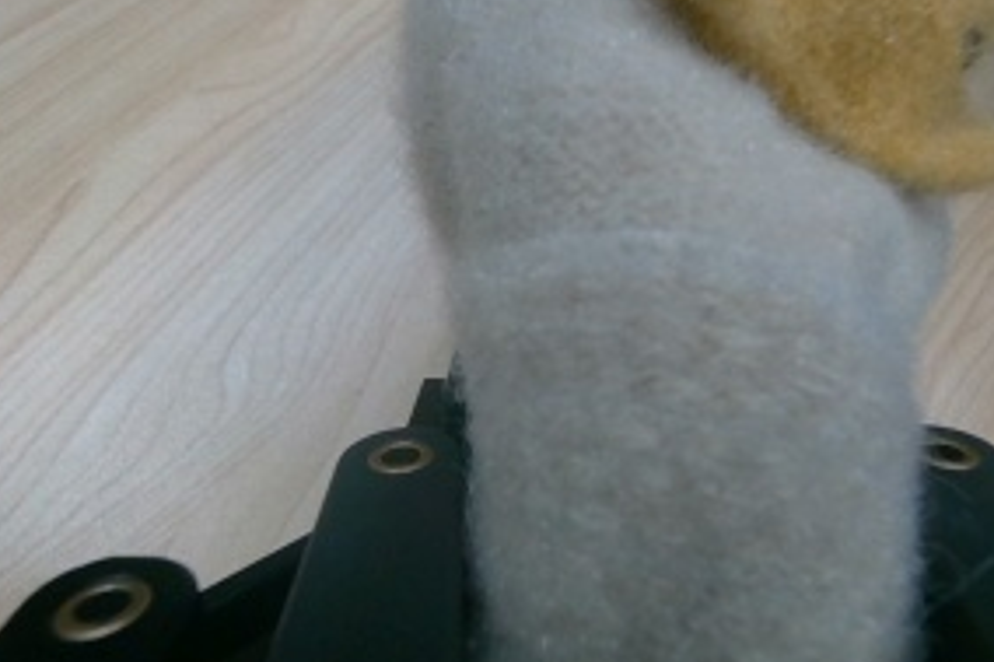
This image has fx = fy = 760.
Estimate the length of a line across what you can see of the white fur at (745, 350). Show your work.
Actual size ≈ 4.6 cm
Edge pixels: (460, 350), (911, 350)
Size in pixels = 911 - 460 = 451 px
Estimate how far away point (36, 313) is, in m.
0.21
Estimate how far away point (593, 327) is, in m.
0.07
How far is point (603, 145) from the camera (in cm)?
7.3
